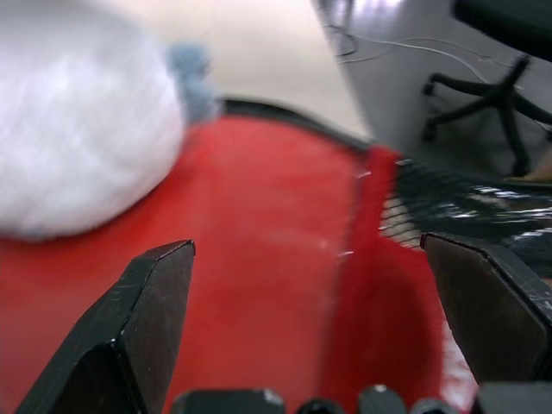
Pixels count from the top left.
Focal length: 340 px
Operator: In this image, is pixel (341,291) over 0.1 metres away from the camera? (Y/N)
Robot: Y.
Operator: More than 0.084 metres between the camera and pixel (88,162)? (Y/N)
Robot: Y.
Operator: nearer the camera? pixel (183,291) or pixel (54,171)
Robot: Measured from the camera, the closer of pixel (183,291) and pixel (54,171) is pixel (183,291).
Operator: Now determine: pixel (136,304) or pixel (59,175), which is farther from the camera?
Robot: Between pixel (136,304) and pixel (59,175), the more distant from the lens is pixel (59,175).
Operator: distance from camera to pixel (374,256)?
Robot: The distance between the camera and pixel (374,256) comes out to 0.132 metres.
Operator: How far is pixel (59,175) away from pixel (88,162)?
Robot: The Euclidean distance from pixel (59,175) to pixel (88,162) measures 0.010 metres.
